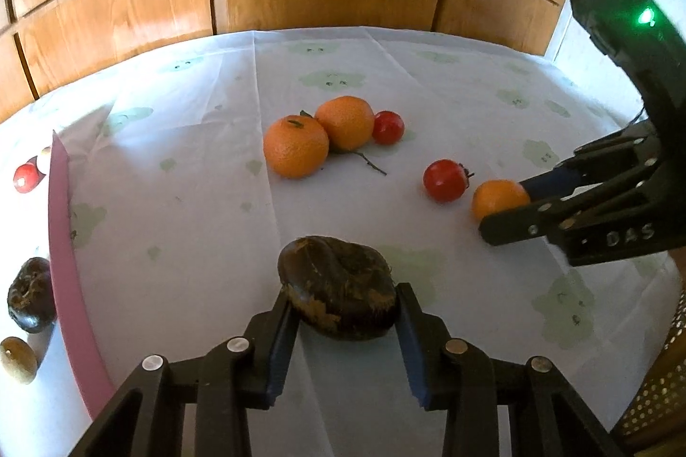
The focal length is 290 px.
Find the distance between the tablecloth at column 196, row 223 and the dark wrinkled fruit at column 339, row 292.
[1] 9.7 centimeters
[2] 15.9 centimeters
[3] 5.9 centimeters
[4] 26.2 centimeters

[1]

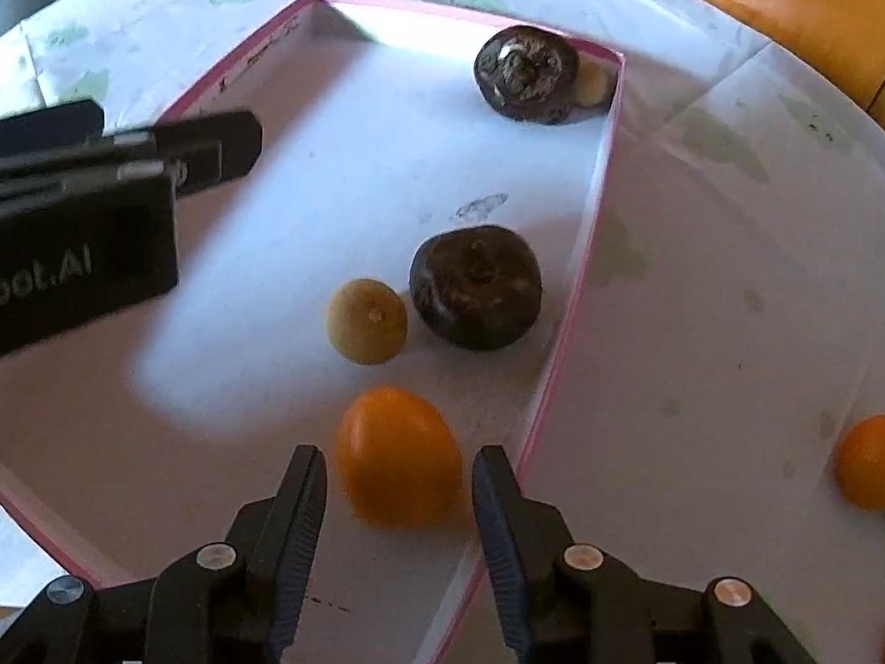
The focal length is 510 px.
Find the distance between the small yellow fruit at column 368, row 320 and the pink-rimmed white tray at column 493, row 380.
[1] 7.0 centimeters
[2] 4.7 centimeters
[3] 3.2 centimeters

[2]

